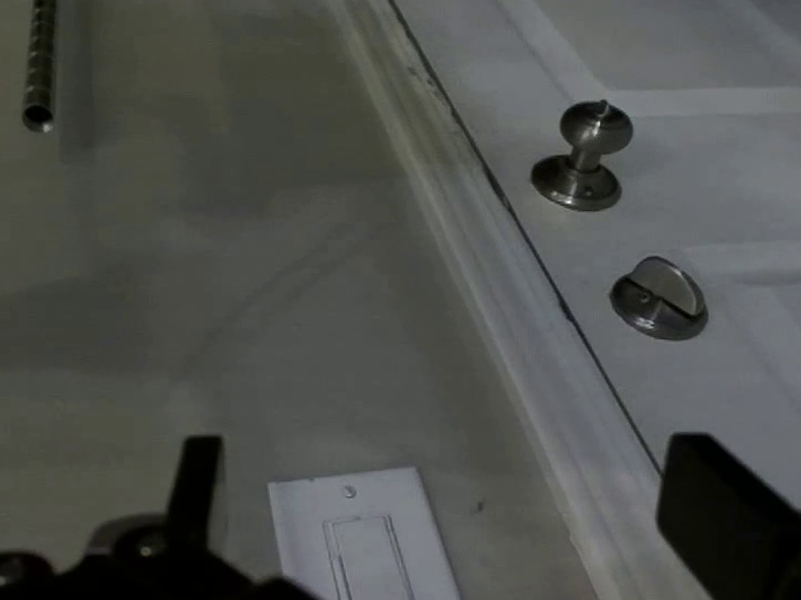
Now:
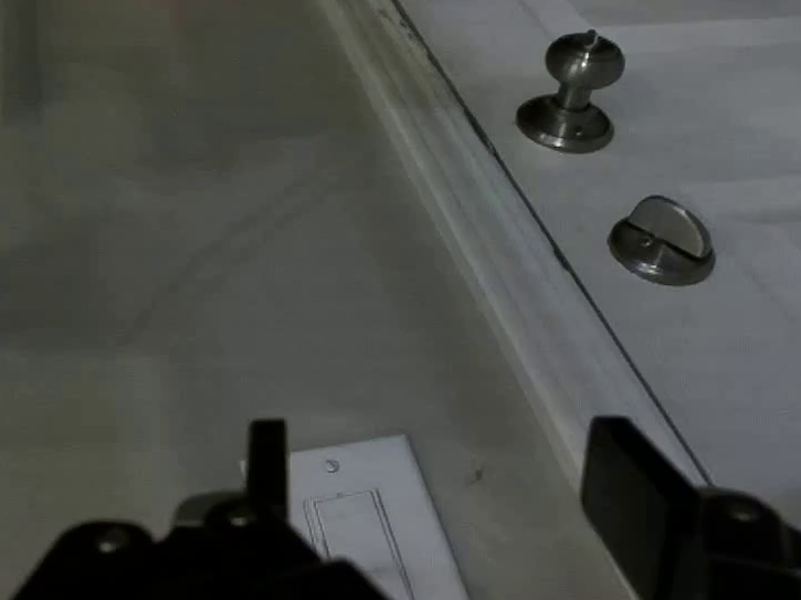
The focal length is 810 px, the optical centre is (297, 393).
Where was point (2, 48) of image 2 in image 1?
[63, 94]
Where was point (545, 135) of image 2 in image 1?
[556, 193]
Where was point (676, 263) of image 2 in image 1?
[671, 319]
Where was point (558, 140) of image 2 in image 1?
[569, 199]
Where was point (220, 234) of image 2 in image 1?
[255, 275]
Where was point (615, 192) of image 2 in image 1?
[619, 250]
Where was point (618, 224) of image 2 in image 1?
[619, 280]
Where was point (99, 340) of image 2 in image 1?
[144, 368]
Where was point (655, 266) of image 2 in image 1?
[652, 321]
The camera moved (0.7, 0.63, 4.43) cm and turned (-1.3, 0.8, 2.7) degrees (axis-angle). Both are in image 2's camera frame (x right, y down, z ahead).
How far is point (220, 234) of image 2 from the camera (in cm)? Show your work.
Same point in image 1: (255, 275)
Lens distortion: small
Without the rotation = (255, 275) rotated by (1.3, -0.8, -2.7) degrees = (238, 258)
Parallax in y = 258 - 234 = 24 px
Pixels from centre = 258 - 393 = -135 px
Depth = (focal length * move down - pixels from centre * move ahead) / parallax = (810 * 0.63 - (-135) * 4.43) / 24 = (510.3 - (-598.05)) / 24 = 1108.35 / 24 = 46.2 cm
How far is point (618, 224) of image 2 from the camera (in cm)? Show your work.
Same point in image 1: (619, 280)
Lens distortion: small
Without the rotation = (619, 280) rotated by (1.3, -0.8, -2.7) degrees = (601, 247)
Parallax in y = 247 - 224 = 23 px
Pixels from centre = 247 - 393 = -146 px
Depth = (focal length * move down - pixels from centre * move ahead) / parallax = (810 * 0.63 - (-146) * 4.43) / 23 = (510.3 - (-646.78)) / 23 = 1157.08 / 23 = 50.3 cm
